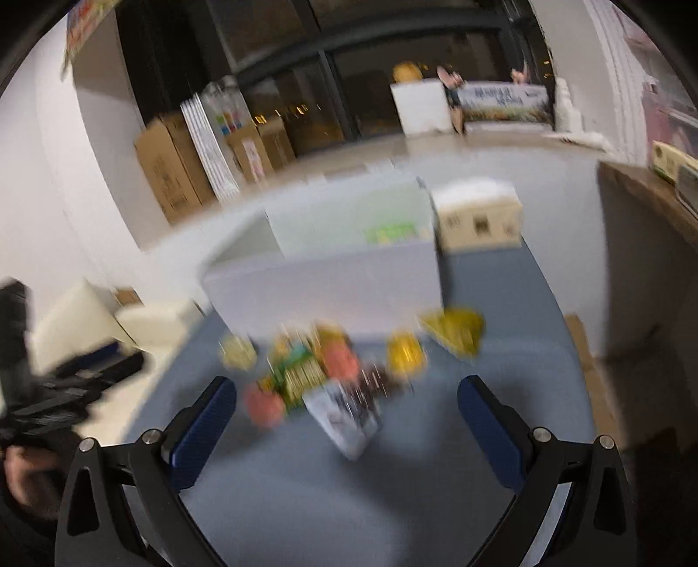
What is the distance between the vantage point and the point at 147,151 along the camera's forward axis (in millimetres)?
682

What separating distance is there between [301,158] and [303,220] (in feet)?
2.393

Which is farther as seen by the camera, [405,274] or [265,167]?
[265,167]

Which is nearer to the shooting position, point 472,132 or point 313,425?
point 313,425

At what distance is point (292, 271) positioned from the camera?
0.259m

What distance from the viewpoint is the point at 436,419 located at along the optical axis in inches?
7.99

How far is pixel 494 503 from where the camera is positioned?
129 mm

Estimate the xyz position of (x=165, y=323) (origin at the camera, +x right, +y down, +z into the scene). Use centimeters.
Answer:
(-66.5, 8.1, 84.2)

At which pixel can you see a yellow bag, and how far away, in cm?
[454, 334], 22.8 cm

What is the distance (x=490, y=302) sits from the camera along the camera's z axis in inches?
11.21

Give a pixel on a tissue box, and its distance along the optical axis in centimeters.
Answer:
(478, 218), 33.8 centimeters

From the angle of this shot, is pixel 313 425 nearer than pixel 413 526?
No

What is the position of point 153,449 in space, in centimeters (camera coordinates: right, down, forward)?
(-5.6, 4.4, 5.5)

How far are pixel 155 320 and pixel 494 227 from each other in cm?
110.3

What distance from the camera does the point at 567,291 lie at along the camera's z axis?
1.711ft

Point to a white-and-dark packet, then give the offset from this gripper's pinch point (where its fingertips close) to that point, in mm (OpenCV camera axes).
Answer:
[345, 415], offset (0, 68, 104)

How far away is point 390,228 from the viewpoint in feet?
1.362

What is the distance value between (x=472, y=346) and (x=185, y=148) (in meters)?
1.013

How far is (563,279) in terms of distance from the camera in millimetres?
505

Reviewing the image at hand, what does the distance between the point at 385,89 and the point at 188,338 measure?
1023mm
